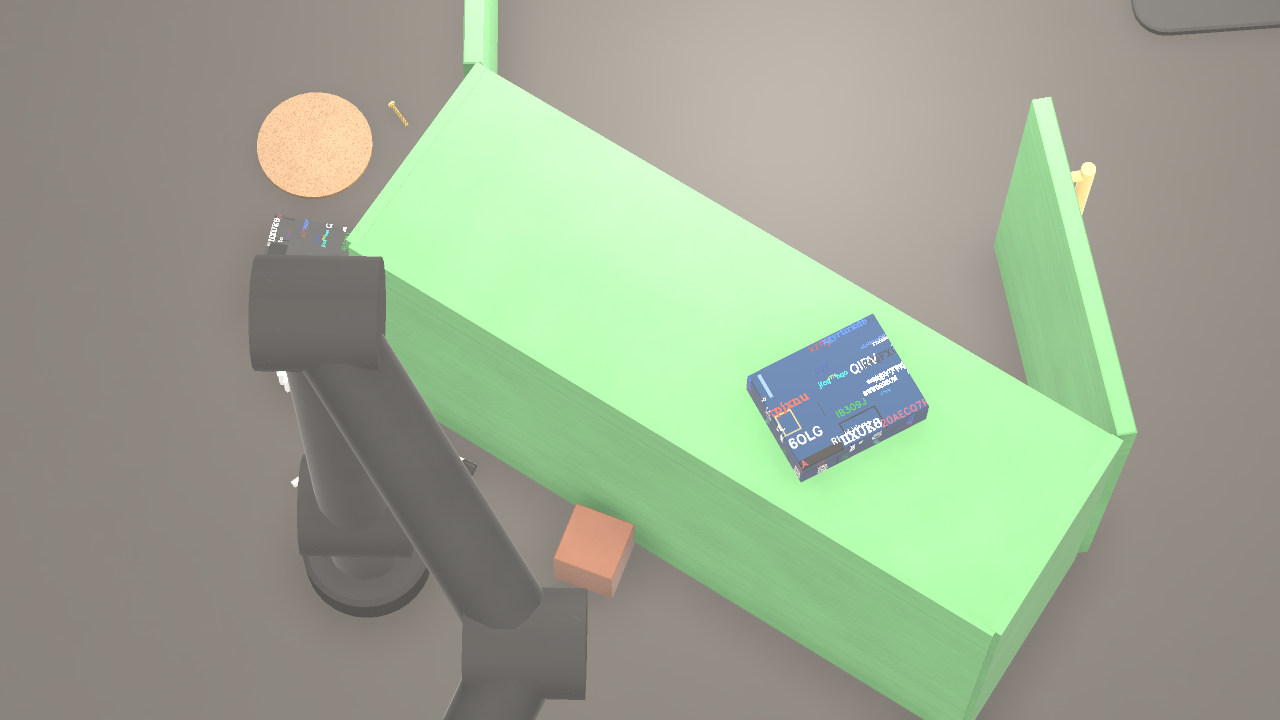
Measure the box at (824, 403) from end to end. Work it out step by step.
Real size: about 10.2 cm
Opposite edges: (771, 431), (902, 364)
Size in pixels = sqrt((902 - 771)^2 + (431 - 364)^2) = 147 px
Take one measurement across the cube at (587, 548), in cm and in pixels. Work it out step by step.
Real size: about 5.0 cm
Opposite edges: (562, 539), (626, 563)
Size in pixels = sqrt((626 - 562)^2 + (563 - 539)^2) = 68 px
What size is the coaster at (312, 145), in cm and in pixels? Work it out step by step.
Real size: about 9.1 cm
Opposite edges: (257, 145), (372, 145)
Size in pixels = 372 - 257 = 115 px
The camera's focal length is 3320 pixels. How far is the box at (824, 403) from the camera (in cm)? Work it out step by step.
Depth = focal length * real size / size in pixels = 3320 * 10.2 / 147 = 230.4 cm
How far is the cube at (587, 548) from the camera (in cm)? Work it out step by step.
Depth = focal length * real size / size in pixels = 3320 * 5.0 / 68 = 244.1 cm
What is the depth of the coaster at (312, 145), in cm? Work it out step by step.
Depth = focal length * real size / size in pixels = 3320 * 9.1 / 115 = 262.7 cm
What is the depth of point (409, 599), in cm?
247.4
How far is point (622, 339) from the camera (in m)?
2.28
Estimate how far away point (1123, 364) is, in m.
2.56
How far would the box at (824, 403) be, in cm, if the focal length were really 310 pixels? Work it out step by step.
Depth = focal length * real size / size in pixels = 310 * 10.2 / 147 = 21.5 cm
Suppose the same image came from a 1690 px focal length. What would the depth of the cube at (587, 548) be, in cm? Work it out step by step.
Depth = focal length * real size / size in pixels = 1690 * 5.0 / 68 = 124.3 cm
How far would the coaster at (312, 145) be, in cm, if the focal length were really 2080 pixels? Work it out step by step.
Depth = focal length * real size / size in pixels = 2080 * 9.1 / 115 = 164.6 cm
